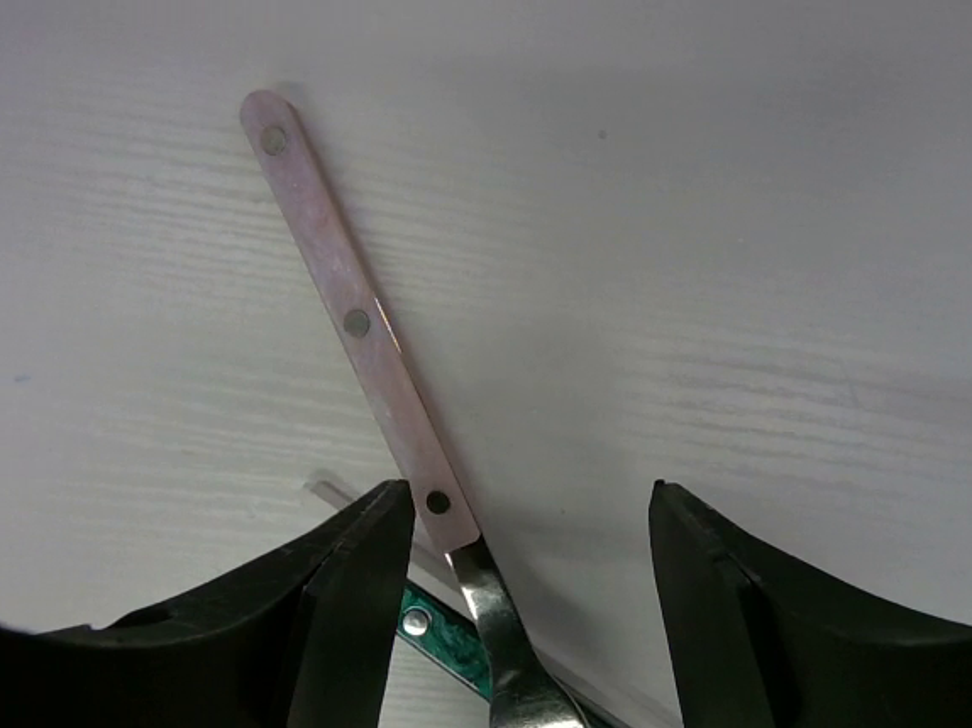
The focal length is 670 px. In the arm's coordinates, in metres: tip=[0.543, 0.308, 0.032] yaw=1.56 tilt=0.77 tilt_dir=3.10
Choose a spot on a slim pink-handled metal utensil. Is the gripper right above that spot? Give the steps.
Slim pink-handled metal utensil: pixel (268, 117)
Going straight down, the gripper lands at: (526, 480)
Error right in the picture ≈ -0.059 m
Error up in the picture ≈ 0.088 m
Picture right, in the arm's axes = (cos(yaw), sin(yaw)) = (cos(1.56), sin(1.56)) = (0.011, 1.000)
Picture up, in the arm's axes = (-sin(yaw), cos(yaw)) = (-1.000, 0.011)
Move = error right · picture right + error up · picture up = -0.059 · (0.011, 1.000) + 0.088 · (-1.000, 0.011) = (-0.089, -0.058) m
Goal = tip + move = (0.543, 0.308) + (-0.089, -0.058) = (0.454, 0.250) m
Length of the move = √((-0.089)² + (-0.058)²) = 0.106 m
Lined up (within 0.02 m)? 0.106 ≥ 0.02, so no
